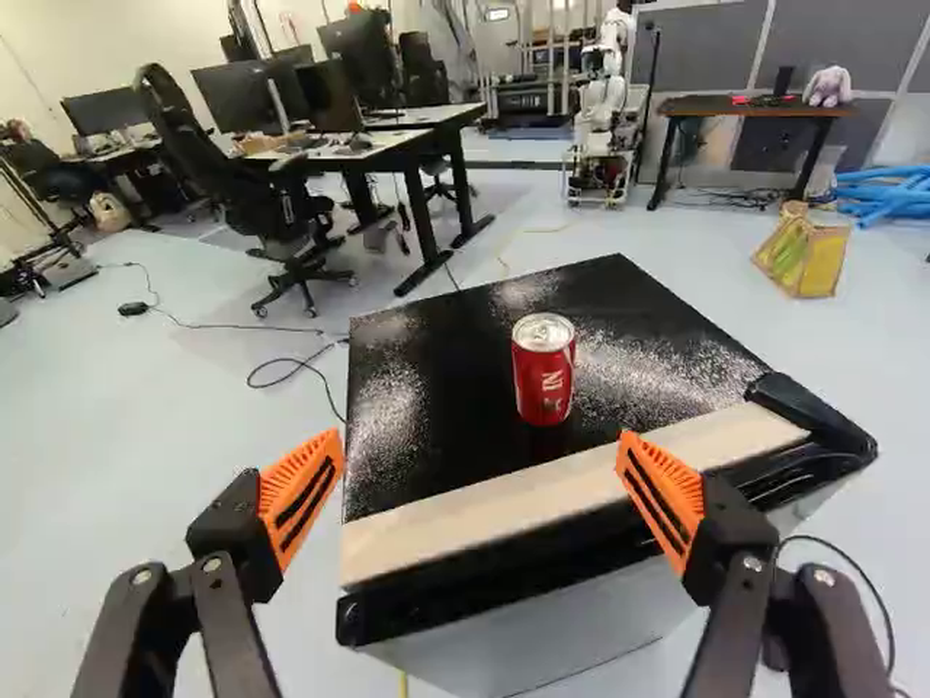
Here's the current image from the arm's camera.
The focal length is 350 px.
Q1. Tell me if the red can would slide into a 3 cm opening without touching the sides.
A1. no

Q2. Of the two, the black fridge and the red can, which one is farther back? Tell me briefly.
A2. Looks like the black fridge.

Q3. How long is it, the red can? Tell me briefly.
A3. About 12 cm, I think.

